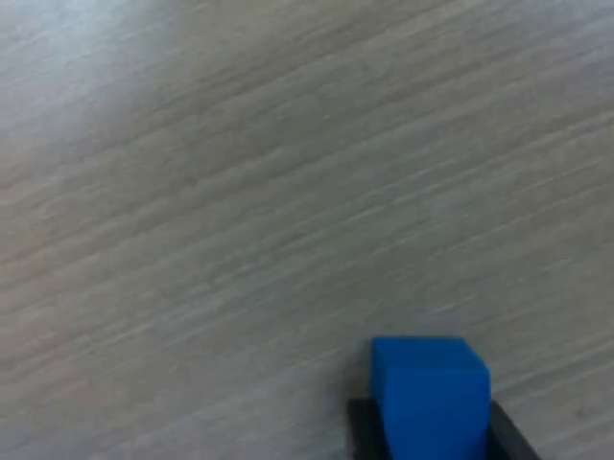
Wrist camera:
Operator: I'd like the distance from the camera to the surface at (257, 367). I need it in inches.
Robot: I'd estimate 6.6 inches.
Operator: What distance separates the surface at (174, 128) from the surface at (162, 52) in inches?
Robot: They're about 0.8 inches apart.
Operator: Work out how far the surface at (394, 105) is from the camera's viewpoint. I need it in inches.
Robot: Roughly 6.2 inches from the viewpoint.
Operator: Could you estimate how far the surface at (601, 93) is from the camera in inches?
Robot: About 6.2 inches from the camera.
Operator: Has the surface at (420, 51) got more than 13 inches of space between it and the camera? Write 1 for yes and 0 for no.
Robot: 0
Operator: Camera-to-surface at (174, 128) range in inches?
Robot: Estimated at 6.2 inches.
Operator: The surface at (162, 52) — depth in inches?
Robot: Close to 6.0 inches.
